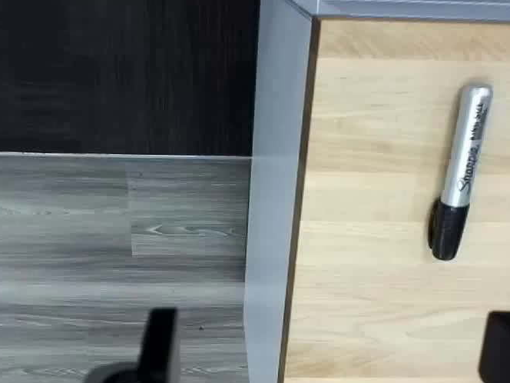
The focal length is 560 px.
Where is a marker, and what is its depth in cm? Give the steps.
Location: (450, 209)
Opposite edges: (437, 259), (481, 84)
Apparent size = sqrt((481 - 437)^2 + (259 - 84)^2) = 180 px
Real size ≈ 13.7 cm
Depth = focal length * real size / apparent size = 560 * 13.7 / 180 = 42.6 cm
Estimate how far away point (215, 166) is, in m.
1.32
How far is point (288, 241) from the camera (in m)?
0.50
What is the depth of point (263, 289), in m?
0.73
